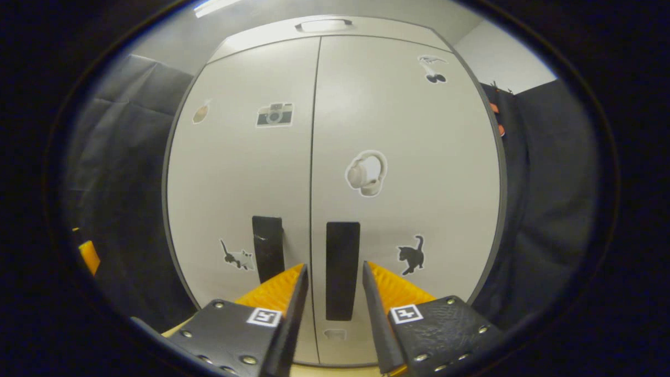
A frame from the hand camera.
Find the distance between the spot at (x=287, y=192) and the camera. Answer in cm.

18 cm

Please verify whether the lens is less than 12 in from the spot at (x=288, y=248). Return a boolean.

true

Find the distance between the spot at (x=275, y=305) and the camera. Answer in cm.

8 cm

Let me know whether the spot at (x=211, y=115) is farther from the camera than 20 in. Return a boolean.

false

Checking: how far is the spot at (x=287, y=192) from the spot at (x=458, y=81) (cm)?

32 cm

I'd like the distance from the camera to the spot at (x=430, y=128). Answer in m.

0.18 m

